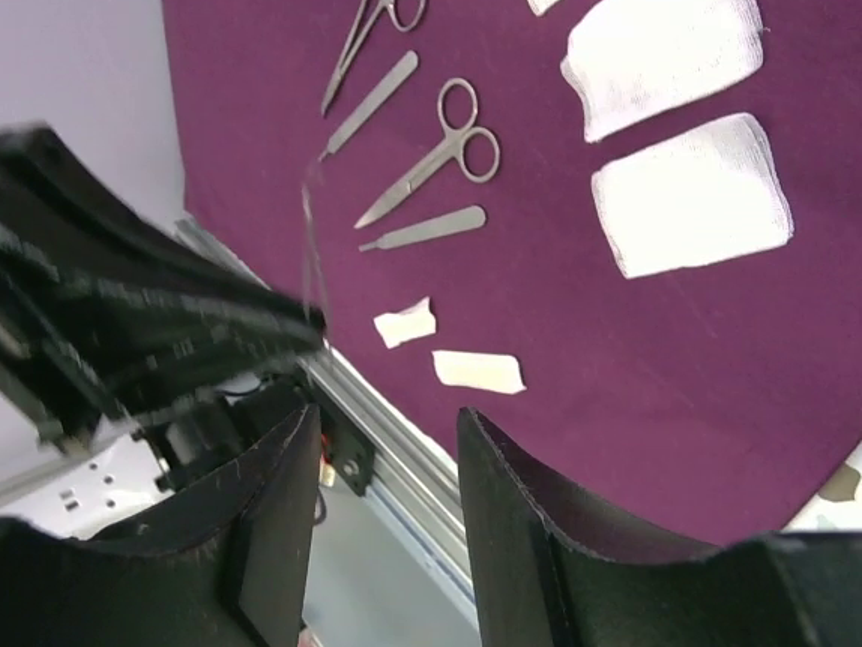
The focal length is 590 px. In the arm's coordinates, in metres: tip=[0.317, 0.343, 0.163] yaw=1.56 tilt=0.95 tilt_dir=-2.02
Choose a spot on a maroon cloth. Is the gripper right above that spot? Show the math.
Maroon cloth: pixel (693, 394)
Where the gripper would land: (688, 275)
Offset right in the picture ≈ 0.014 m
Offset up in the picture ≈ -0.049 m
Picture right, in the arm's axes = (cos(yaw), sin(yaw)) = (cos(1.56), sin(1.56)) = (0.011, 1.000)
Picture up, in the arm's axes = (-sin(yaw), cos(yaw)) = (-1.000, 0.011)
Move = offset right × picture right + offset up × picture up = 0.014 × (0.011, 1.000) + (-0.049) × (-1.000, 0.011) = (0.049, 0.013) m
New position = tip + move = (0.317, 0.343) + (0.049, 0.013) = (0.366, 0.356) m
Distance to move = √(0.049² + 0.013²) = 0.051 m
Lined up (within 0.02 m)? 0.051 ≥ 0.02, so no
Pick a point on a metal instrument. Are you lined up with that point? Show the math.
Metal instrument: pixel (400, 74)
Where the gripper would land: (688, 275)
Offset right in the picture ≈ -0.173 m
Offset up in the picture ≈ 0.059 m
Picture right, in the arm's axes = (cos(yaw), sin(yaw)) = (cos(1.56), sin(1.56)) = (0.011, 1.000)
Picture up, in the arm's axes = (-sin(yaw), cos(yaw)) = (-1.000, 0.011)
Move = offset right × picture right + offset up × picture up = -0.173 × (0.011, 1.000) + 0.059 × (-1.000, 0.011) = (-0.061, -0.172) m
New position = tip + move = (0.317, 0.343) + (-0.061, -0.172) = (0.256, 0.171) m
Distance to move = √((-0.061)² + (-0.172)²) = 0.182 m
Lined up (within 0.02 m)? 0.182 ≥ 0.02, so no
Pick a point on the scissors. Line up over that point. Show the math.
Scissors: pixel (449, 149)
Where the gripper would land: (688, 275)
Offset right in the picture ≈ -0.134 m
Offset up in the picture ≈ 0.026 m
Picture right, in the arm's axes = (cos(yaw), sin(yaw)) = (cos(1.56), sin(1.56)) = (0.011, 1.000)
Picture up, in the arm's axes = (-sin(yaw), cos(yaw)) = (-1.000, 0.011)
Move = offset right × picture right + offset up × picture up = -0.134 × (0.011, 1.000) + 0.026 × (-1.000, 0.011) = (-0.027, -0.134) m
New position = tip + move = (0.317, 0.343) + (-0.027, -0.134) = (0.290, 0.209) m
Distance to move = √((-0.027)² + (-0.134)²) = 0.137 m
Already lined up (within 0.02 m)? 0.137 ≥ 0.02, so no
